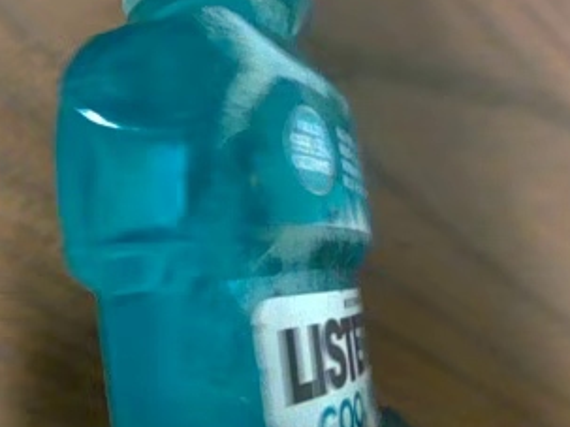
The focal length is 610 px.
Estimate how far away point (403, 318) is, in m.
0.151
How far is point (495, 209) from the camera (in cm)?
16.6
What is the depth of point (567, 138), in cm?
17.9
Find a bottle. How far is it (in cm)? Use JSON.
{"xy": [213, 194], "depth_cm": 6.9}
